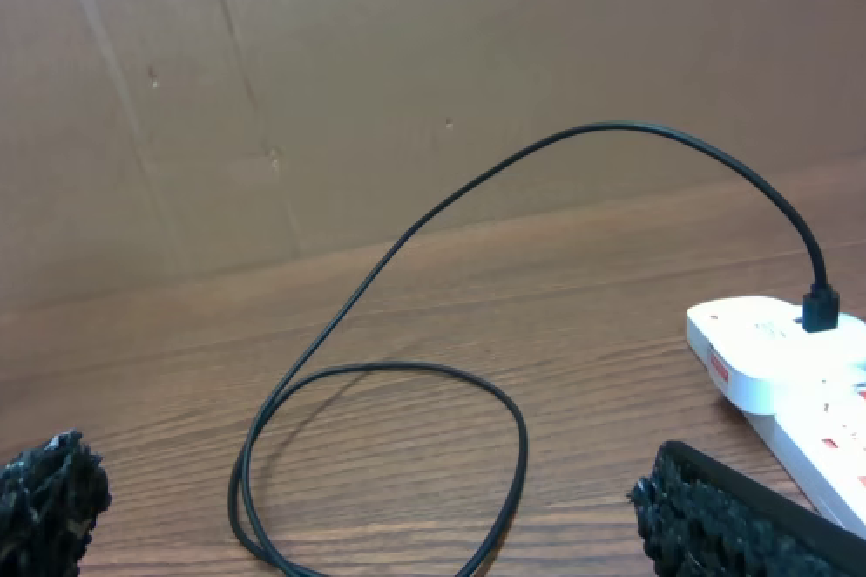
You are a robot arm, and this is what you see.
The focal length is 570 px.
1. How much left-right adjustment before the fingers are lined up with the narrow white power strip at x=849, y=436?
About 21.6 centimetres to the right, I think.
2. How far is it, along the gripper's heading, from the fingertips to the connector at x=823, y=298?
Close to 16.5 centimetres.
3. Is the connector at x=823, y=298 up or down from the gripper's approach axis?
Move the gripper down.
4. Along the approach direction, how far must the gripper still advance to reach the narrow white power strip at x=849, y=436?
13.1 centimetres in the pointing direction.
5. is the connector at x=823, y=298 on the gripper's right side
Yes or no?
yes
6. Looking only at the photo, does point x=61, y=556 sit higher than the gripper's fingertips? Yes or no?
No.
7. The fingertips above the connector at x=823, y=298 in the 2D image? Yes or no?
No.
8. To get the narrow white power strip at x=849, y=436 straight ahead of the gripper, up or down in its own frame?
The gripper should go down.
